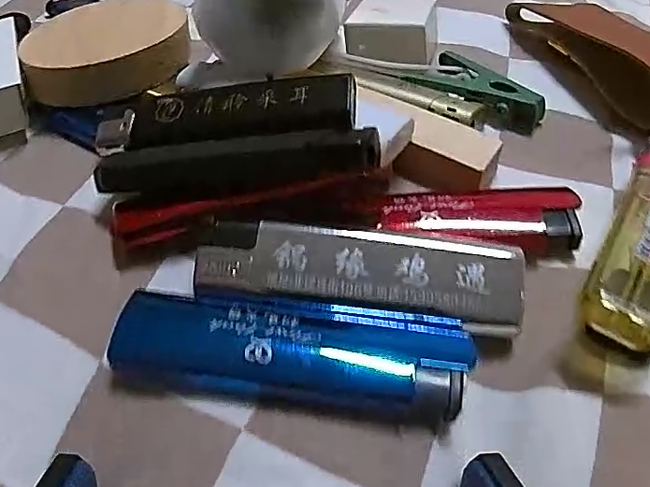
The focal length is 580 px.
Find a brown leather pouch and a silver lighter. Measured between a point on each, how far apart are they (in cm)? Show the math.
Brown leather pouch: at (621, 70), depth ≈ 16.1 cm
Silver lighter: at (358, 280), depth ≈ 12.9 cm
Difference across the image ≈ 12.6 cm
Depth difference = 16.1 − 12.9 = 3.2 cm
Total distance = √(difference across the image² + depth difference²) = √(12.6² + 3.2²) = 13.0 cm
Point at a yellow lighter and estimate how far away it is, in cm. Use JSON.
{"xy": [644, 252], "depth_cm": 11.3}
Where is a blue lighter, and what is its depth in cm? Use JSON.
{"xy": [284, 349], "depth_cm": 11.8}
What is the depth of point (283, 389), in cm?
11.6
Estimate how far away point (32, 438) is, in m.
0.114
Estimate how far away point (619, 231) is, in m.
0.121
